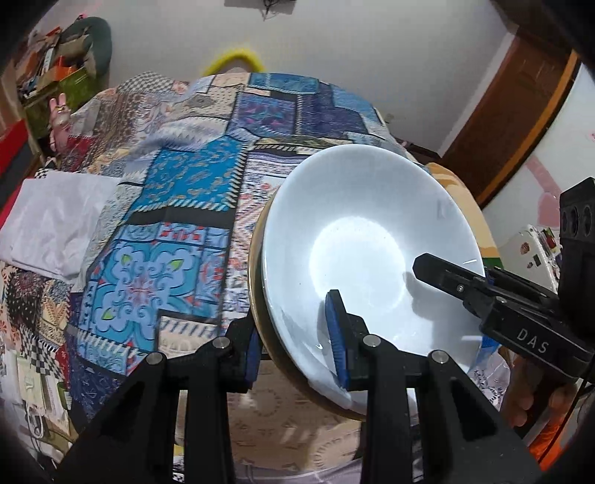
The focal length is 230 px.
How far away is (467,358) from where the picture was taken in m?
0.098

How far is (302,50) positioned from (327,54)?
0.177 metres

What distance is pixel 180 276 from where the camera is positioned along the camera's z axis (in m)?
0.229

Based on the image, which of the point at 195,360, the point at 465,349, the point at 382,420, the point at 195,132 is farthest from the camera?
the point at 195,132

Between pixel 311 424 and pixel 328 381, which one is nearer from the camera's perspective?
pixel 328 381

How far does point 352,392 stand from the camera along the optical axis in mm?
74

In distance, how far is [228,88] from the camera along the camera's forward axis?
61.7cm

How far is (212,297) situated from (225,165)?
0.713ft

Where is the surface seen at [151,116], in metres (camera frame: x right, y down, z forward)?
(-0.516, -0.437, 0.593)

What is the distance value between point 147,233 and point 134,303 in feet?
0.316

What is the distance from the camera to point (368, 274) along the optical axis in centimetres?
14.4

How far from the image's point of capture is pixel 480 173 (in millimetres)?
1552

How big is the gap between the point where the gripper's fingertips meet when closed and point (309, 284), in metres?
0.013

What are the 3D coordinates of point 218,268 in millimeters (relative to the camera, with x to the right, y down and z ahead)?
(-91, 32, 247)

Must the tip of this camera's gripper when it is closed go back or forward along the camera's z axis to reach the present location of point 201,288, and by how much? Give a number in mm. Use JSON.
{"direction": "forward", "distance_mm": 99}

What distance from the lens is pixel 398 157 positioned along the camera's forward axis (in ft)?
0.430

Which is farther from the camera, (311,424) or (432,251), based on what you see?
(311,424)

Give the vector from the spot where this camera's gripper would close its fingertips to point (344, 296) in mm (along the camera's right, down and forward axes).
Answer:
(28, -1, 3)

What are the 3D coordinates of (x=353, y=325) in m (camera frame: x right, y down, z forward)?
(0.023, 0.035, 0.088)

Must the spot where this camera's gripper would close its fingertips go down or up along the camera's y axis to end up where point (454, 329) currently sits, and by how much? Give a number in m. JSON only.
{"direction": "down", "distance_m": 0.024}

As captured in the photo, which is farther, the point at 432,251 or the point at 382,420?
the point at 432,251

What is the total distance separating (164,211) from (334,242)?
24.6 centimetres

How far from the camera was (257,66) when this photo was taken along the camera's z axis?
3.741 feet

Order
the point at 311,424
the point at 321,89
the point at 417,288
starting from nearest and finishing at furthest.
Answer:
the point at 417,288
the point at 311,424
the point at 321,89

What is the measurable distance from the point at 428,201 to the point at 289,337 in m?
0.131

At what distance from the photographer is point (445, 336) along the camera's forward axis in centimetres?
11.9

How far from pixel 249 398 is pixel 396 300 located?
0.158 m
